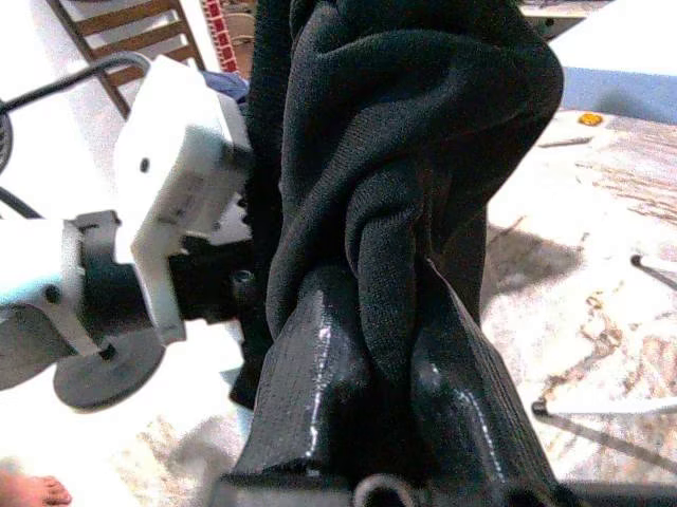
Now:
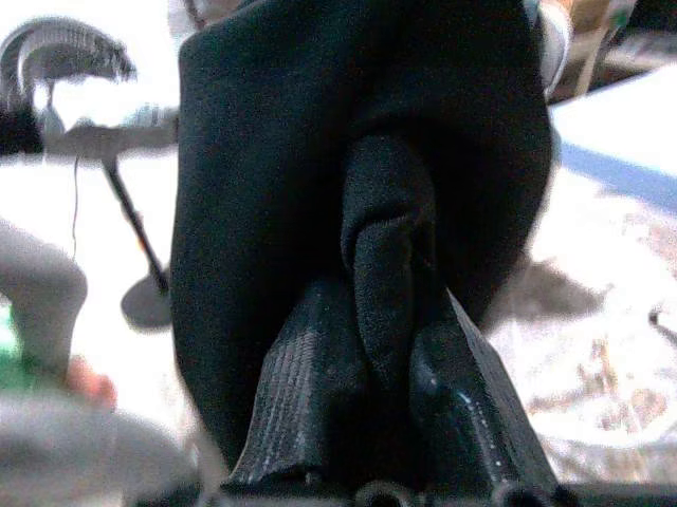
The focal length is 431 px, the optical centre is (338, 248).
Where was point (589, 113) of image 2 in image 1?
[614, 32]
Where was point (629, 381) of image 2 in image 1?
[635, 332]
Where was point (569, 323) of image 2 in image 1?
[556, 283]
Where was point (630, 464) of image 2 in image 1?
[664, 422]
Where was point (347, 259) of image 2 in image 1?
on the gripper
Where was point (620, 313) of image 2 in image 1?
[602, 262]
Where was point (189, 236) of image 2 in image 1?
moved
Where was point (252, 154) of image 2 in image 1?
moved
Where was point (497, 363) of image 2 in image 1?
on the gripper
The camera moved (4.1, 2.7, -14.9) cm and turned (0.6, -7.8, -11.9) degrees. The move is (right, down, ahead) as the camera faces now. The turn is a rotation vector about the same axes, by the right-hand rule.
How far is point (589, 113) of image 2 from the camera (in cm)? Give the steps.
In image 1: (614, 32)
Lens distortion: small
Corrected for the turn = (614, 32) rotated by (-0.6, 7.8, 11.9) degrees = (748, 88)
Parallax in x = 748 − 589 = 159 px
Pixels from centre = 748 − 338 = 410 px
Depth = (focal length × move right − pixels from centre × move ahead) / parallax = (431 × 4.1 − 410 × (-14.9)) / 159 = (1767.1 − (-6109)) / 159 = 7876.1 / 159 = 49.5 cm
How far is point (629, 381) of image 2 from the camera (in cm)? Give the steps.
In image 1: (635, 332)
Lens distortion: small
Corrected for the turn = (635, 332) rotated by (-0.6, 7.8, 11.9) degrees = (704, 419)
Parallax in x = 704 − 629 = 75 px
Pixels from centre = 704 − 338 = 366 px
Depth = (focal length × move right − pixels from centre × move ahead) / parallax = (431 × 4.1 − 366 × (-14.9)) / 75 = (1767.1 − (-5453.4)) / 75 = 7220.5 / 75 = 96.3 cm
